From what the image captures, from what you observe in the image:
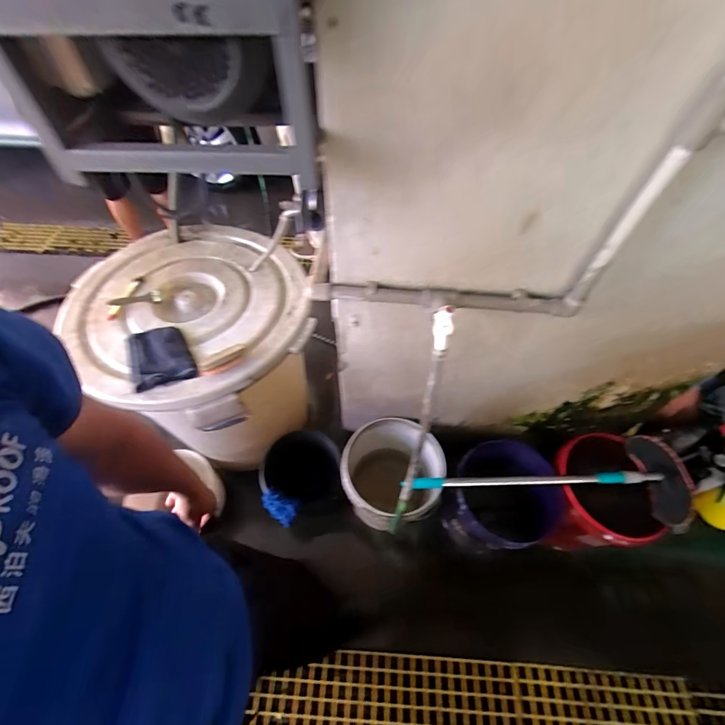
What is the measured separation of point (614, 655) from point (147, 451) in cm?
150.9

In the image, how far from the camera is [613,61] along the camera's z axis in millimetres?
400

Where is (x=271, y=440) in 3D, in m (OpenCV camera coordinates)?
(-0.304, 0.263, 1.207)

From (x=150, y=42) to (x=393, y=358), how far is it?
2.297ft

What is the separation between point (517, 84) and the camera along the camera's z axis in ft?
1.457

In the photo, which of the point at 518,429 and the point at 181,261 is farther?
the point at 518,429

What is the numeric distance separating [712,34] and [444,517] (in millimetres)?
1345

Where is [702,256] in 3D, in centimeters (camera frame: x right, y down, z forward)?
(55.2, -17.3, 58.2)

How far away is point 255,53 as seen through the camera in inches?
14.67

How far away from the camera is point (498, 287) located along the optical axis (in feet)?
2.291

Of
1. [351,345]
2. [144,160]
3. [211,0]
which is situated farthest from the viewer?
[351,345]

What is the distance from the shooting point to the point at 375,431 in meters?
1.200

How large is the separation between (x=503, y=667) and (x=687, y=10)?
151.8 cm

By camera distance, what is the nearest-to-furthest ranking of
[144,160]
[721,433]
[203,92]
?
[203,92] → [144,160] → [721,433]

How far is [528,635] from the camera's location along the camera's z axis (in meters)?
1.126

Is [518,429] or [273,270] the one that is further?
[518,429]

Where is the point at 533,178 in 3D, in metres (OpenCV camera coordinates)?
(0.252, -0.271, 0.529)

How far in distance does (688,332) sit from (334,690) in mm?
1361

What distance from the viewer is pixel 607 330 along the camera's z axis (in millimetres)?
758

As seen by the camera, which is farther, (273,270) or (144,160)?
(273,270)

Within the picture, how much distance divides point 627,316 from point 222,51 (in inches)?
31.04

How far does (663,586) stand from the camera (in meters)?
1.185

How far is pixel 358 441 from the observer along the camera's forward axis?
47.43 inches
